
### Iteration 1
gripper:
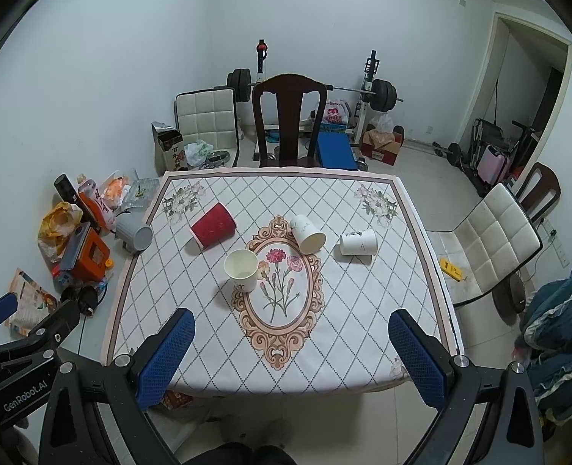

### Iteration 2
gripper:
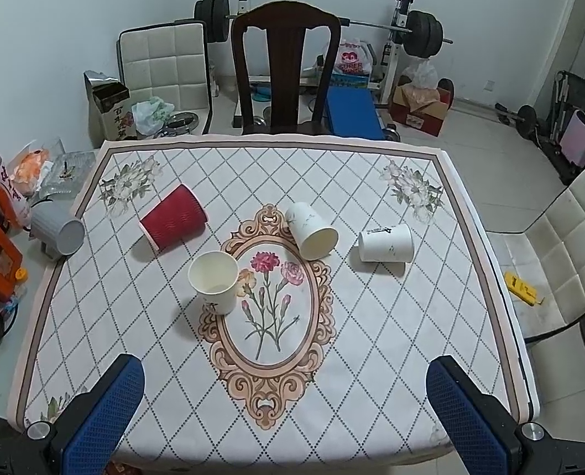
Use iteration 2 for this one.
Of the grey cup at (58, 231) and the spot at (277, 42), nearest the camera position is the grey cup at (58, 231).
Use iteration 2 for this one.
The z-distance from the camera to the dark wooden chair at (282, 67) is 1263 mm.
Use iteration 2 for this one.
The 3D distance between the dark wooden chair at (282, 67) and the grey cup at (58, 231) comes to 1070 mm.
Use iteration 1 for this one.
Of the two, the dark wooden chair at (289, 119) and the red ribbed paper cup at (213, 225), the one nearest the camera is the red ribbed paper cup.
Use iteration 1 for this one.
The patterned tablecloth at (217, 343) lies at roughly 456 mm from the camera.
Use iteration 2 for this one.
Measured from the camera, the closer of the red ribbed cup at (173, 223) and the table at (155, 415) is the table.
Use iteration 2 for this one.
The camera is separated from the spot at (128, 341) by 489 mm.
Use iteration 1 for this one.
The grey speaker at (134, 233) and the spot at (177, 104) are 1147 mm apart.
